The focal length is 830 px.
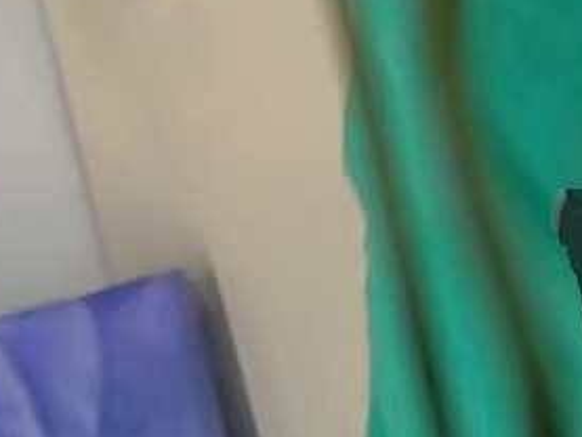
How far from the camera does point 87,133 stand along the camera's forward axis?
0.607 meters

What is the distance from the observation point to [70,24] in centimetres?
60.9

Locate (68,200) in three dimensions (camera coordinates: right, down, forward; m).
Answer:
(-0.164, -0.013, 0.596)

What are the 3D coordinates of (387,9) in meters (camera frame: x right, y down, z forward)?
(0.028, -0.062, 0.243)

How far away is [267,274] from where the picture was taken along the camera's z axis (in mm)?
379

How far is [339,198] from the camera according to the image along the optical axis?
0.315 m

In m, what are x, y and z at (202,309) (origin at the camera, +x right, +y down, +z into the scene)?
(-0.046, 0.046, 0.425)

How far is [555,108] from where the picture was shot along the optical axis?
0.659 feet

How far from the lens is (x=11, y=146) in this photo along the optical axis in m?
0.596

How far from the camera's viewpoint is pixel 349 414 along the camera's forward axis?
333 millimetres

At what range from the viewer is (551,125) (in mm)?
203

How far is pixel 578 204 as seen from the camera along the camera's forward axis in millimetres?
105
